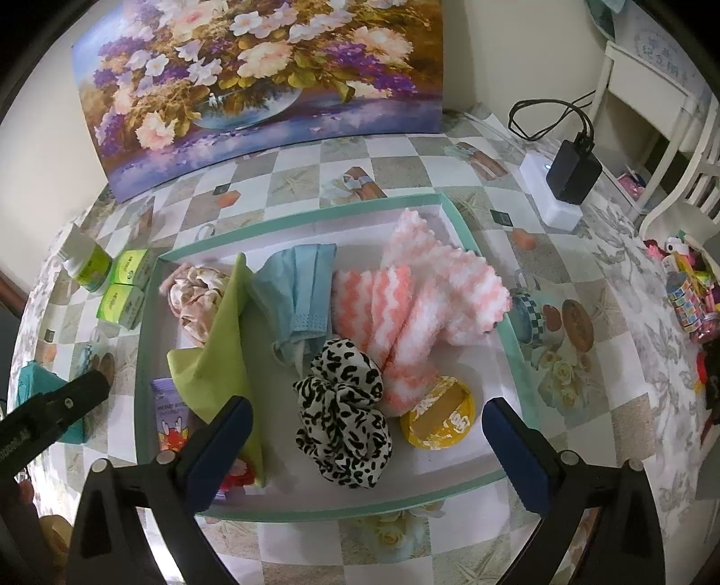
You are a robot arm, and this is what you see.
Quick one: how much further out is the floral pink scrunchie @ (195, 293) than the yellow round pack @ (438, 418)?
Something like 4.3 cm.
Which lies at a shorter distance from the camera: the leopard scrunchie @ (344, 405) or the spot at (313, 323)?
The leopard scrunchie @ (344, 405) is in front.
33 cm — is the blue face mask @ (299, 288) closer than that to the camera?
Yes.
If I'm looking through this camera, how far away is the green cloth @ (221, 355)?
The green cloth @ (221, 355) sits about 15.5 cm away.
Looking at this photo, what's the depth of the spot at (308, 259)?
Around 19.6 cm.
